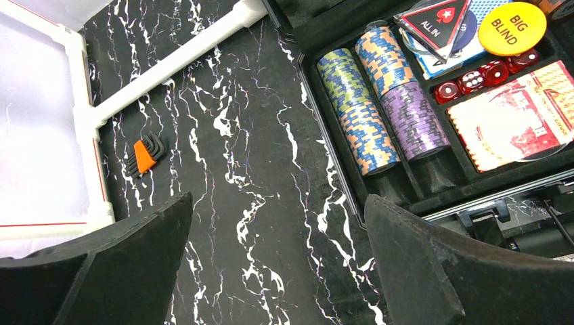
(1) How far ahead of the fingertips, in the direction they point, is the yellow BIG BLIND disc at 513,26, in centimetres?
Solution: 17.6 centimetres.
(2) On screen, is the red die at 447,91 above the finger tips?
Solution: Yes.
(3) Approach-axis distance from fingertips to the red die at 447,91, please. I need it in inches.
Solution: 5.9 inches.
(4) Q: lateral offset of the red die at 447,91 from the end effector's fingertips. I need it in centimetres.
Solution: Right by 16.1 centimetres.
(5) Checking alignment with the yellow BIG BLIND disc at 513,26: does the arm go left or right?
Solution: Right.
